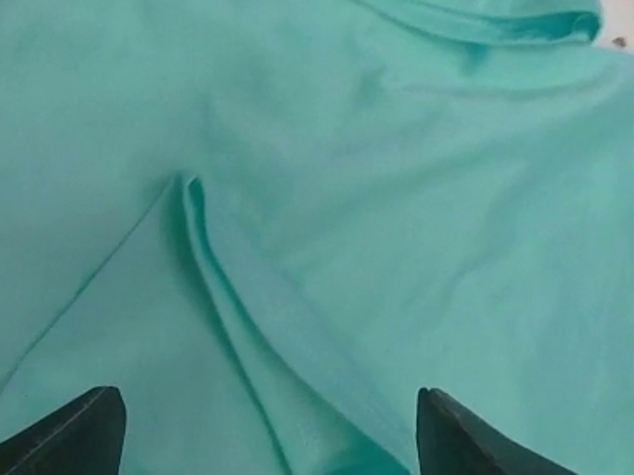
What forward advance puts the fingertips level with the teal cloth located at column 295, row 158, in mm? 125
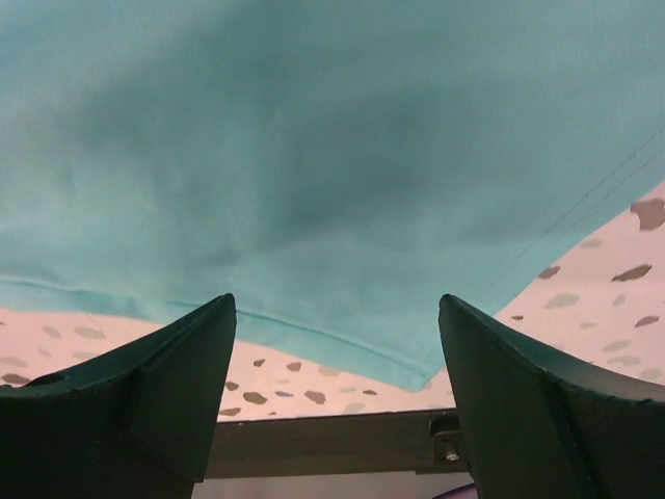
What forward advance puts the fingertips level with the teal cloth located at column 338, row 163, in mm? 31
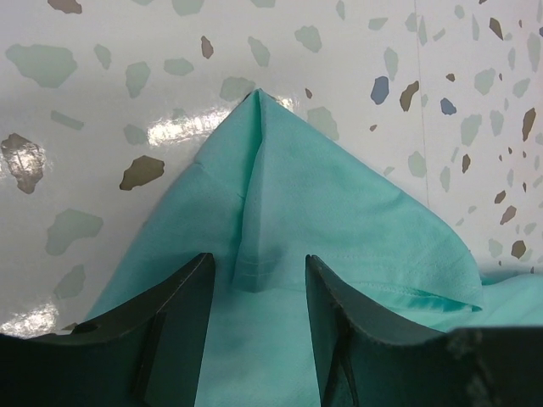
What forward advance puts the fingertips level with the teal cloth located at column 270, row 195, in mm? 27
